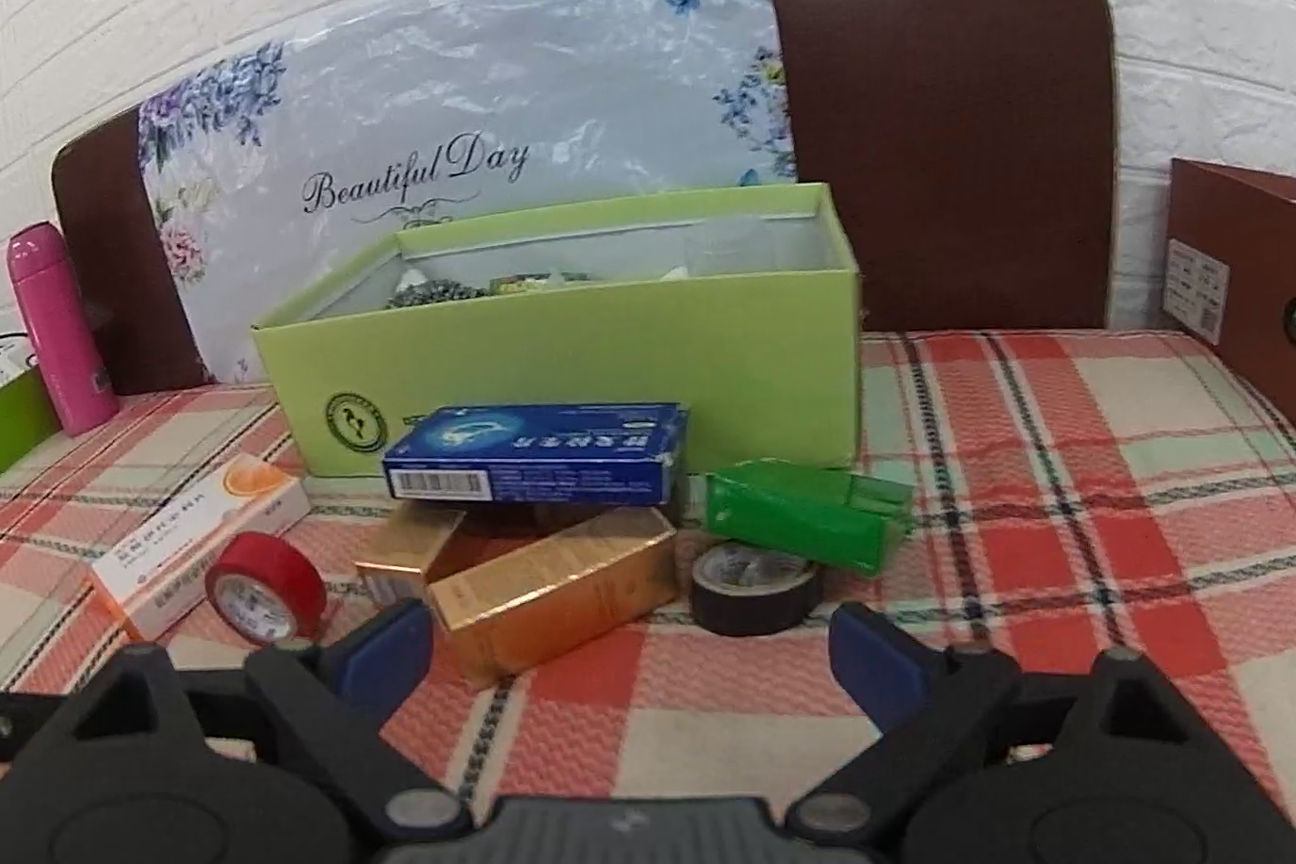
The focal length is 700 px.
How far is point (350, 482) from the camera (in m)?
0.335
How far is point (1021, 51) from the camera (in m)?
0.311
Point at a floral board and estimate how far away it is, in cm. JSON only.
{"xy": [476, 137], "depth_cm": 39.5}
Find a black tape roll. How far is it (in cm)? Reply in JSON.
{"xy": [752, 584], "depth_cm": 21.9}
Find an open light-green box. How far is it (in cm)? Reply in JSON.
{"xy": [589, 373], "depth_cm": 28.0}
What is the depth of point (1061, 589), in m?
0.207
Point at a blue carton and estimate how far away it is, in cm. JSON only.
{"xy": [534, 453], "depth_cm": 24.7}
